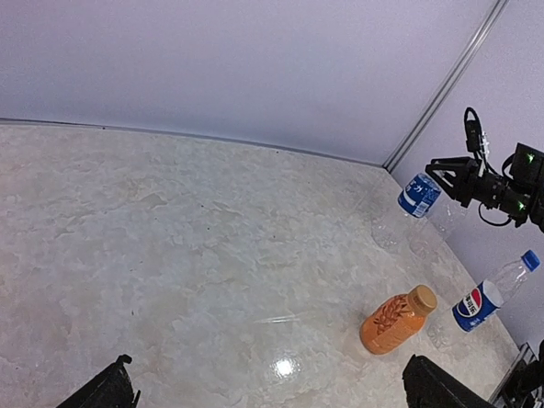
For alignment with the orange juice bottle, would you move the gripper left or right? right
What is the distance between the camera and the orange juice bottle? ~38.8cm
